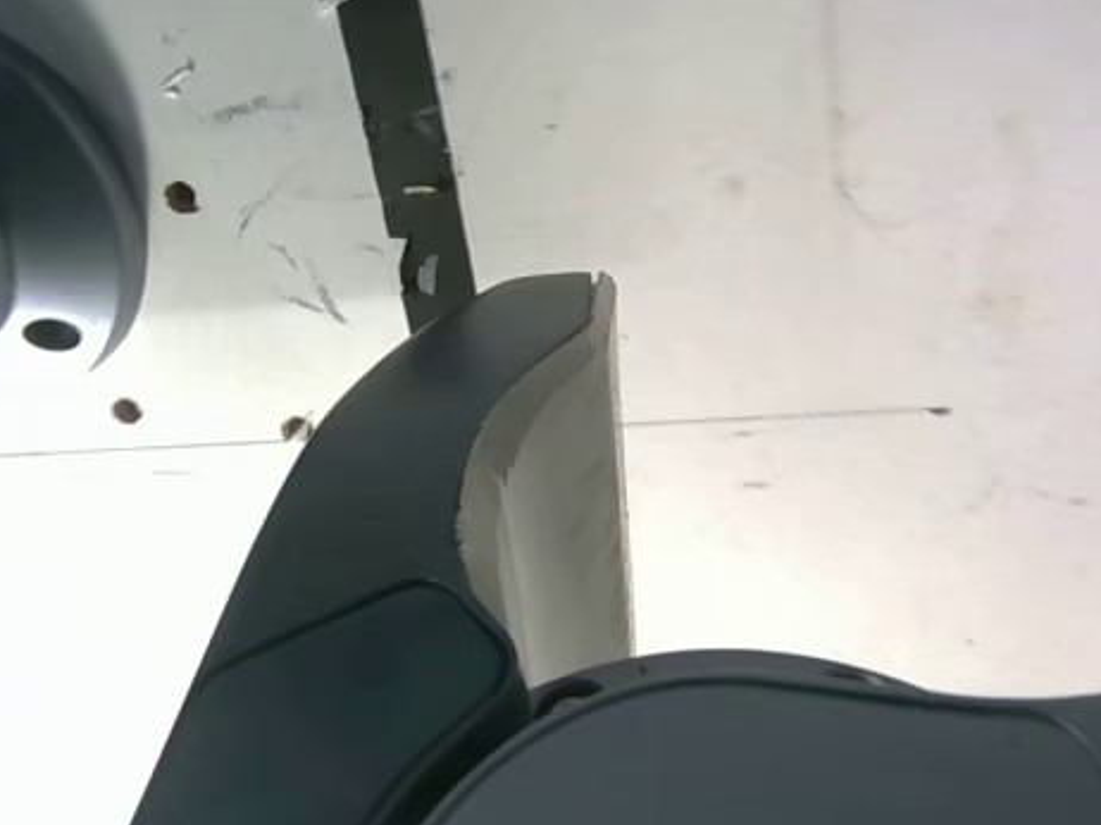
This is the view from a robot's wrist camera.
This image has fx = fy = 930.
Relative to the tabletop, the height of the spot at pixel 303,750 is 7.1 inches.
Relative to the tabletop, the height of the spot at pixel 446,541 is 6.4 inches.
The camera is 8.8 inches above the tabletop.
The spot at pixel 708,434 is 0.0 inches above the tabletop.
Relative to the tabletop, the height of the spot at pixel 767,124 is 0.0 inches.
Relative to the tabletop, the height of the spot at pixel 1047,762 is 7.2 inches.
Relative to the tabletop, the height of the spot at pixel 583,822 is 7.4 inches.
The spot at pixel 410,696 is 7.0 inches above the tabletop.
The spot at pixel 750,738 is 7.2 inches above the tabletop.
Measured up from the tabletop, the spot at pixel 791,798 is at 7.3 inches.
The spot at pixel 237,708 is 7.0 inches above the tabletop.
